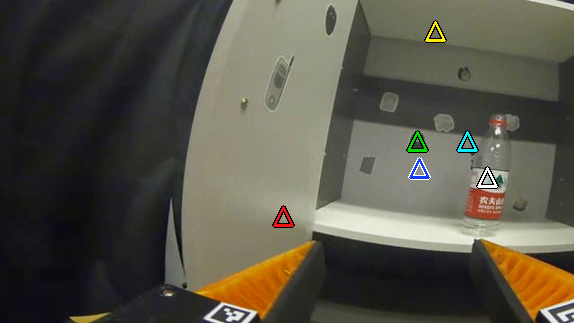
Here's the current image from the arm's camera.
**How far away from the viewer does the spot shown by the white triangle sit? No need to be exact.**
approx. 39 centimeters

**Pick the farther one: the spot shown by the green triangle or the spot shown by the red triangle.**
the spot shown by the green triangle

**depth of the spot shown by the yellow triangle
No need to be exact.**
approx. 53 centimeters

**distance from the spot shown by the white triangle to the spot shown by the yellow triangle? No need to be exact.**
approx. 38 centimeters

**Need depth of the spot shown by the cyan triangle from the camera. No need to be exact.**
approx. 58 centimeters

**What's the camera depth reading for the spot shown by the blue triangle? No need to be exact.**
approx. 64 centimeters

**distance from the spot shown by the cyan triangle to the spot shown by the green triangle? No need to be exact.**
approx. 12 centimeters

